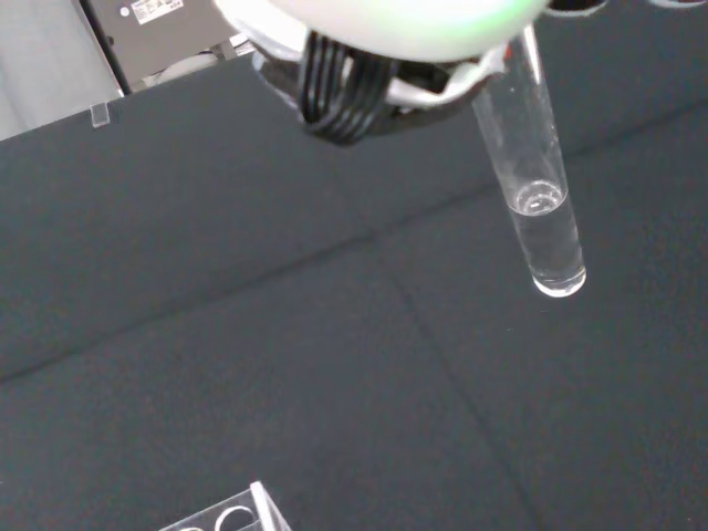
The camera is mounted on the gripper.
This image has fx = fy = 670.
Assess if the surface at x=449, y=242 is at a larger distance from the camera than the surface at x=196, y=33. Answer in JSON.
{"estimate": false}

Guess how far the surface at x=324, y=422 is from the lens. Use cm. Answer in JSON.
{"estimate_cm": 43.5}

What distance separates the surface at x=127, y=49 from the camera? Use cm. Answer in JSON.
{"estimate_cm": 116.1}

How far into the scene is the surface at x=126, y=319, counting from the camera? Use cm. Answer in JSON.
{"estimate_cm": 52.1}

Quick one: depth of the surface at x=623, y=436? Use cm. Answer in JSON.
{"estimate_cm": 39.8}

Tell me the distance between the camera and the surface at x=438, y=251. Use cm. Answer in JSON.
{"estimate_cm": 51.6}

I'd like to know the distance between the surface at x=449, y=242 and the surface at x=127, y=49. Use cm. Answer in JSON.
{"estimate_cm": 86.5}

